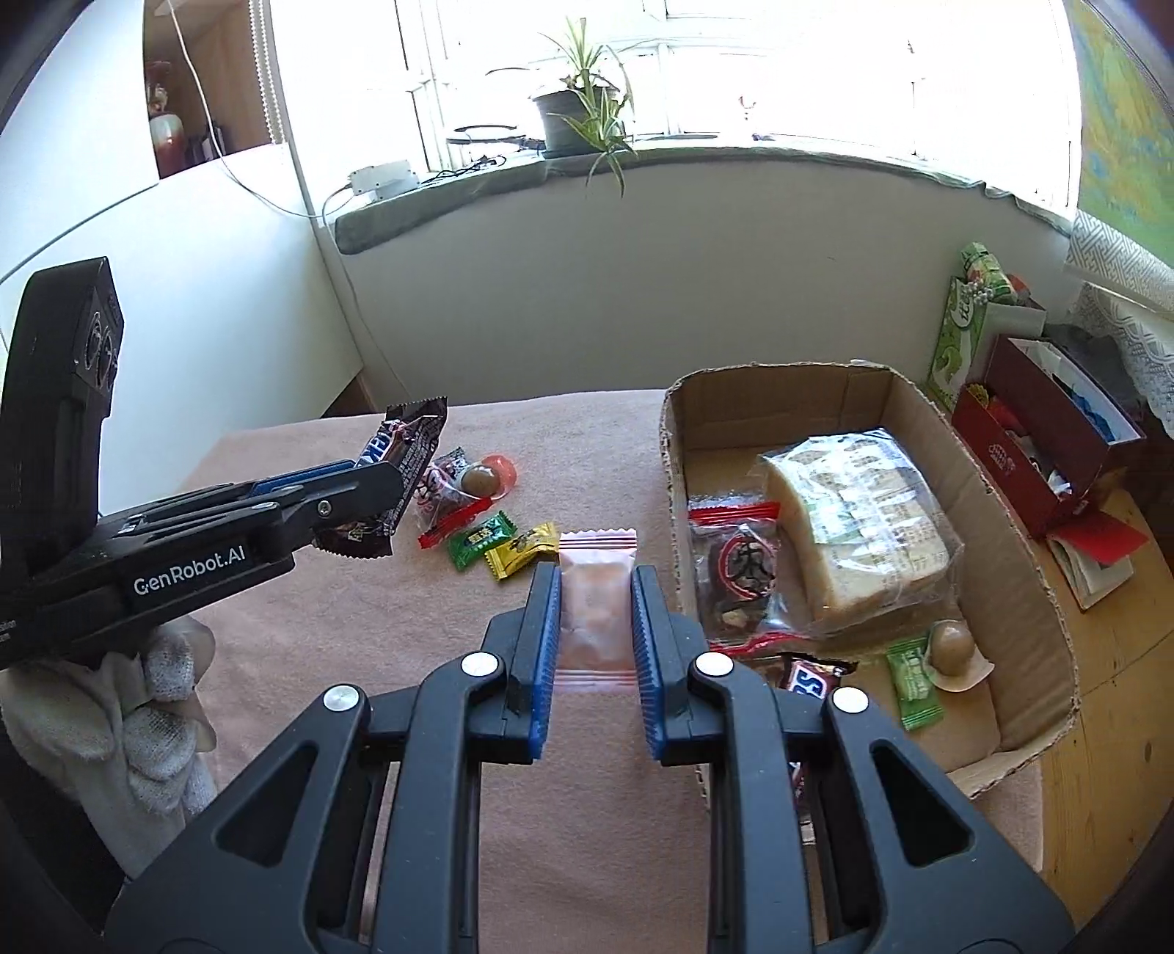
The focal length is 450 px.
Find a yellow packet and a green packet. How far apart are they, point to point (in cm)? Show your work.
Yellow packet: pixel (515, 555), depth: about 26.2 cm
Green packet: pixel (467, 544), depth: about 27.8 cm
Gap in the image plane: about 3.4 cm
Depth gap = 27.8 - 26.2 = 1.6 cm
Straight-line distance = sqrt(gap in the image plane^2 + depth gap^2) = sqrt(3.4^2 + 1.6^2) = 3.8 cm
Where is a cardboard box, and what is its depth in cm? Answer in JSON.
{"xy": [719, 419], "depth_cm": 29.8}
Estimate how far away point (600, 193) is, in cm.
60.0
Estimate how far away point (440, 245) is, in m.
0.670
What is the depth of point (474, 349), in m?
0.791
